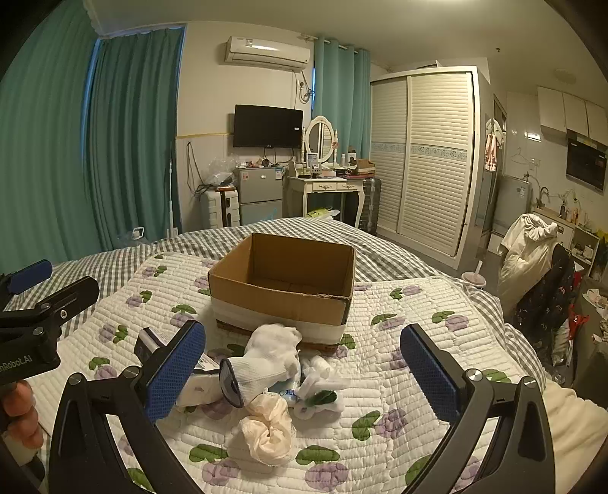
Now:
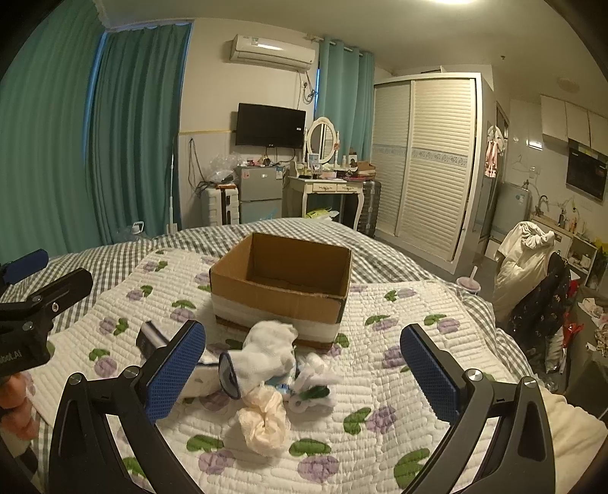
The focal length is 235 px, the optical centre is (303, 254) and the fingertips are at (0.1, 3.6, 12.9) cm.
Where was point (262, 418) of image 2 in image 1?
[267, 427]
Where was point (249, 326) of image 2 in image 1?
[251, 330]
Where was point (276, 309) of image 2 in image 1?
[279, 312]
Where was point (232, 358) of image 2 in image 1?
[233, 365]
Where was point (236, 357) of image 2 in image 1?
[237, 363]
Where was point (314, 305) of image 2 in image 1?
[318, 306]
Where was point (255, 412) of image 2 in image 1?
[259, 420]
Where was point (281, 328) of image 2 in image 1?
[284, 332]
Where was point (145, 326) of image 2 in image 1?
[143, 334]
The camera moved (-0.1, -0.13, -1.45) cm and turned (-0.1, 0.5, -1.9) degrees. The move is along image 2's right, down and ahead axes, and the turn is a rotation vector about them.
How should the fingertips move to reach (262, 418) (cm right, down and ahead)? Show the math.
Same point in image 1: (267, 427)
Lens distortion: too large to triangulate
Depth ≈ 20.6 cm
Right of the camera ≈ -4.4 cm
Down from the camera ≈ 17.7 cm
From the fingertips = (right, down, depth) - fingertips = (-4.4, 17.7, 20.6) - (0.1, 3.6, 12.9) = (-4.5, 14.1, 7.7) cm
Between the fingers? no
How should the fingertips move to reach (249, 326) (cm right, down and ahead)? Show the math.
Same point in image 1: (251, 330)
Lens distortion: small
Corrected for the turn = (251, 330) rotated by (0.1, -0.5, 1.9) degrees = (246, 328)
Parallax in x = 246 - 249 = -3 px, too small to triangulate
Depth ≈ 37.0 cm
Right of the camera ≈ -8.9 cm
Down from the camera ≈ 11.9 cm
From the fingertips = (right, down, depth) - fingertips = (-8.9, 11.9, 37.0) - (0.1, 3.6, 12.9) = (-9.0, 8.3, 24.1) cm
Between the fingers? no
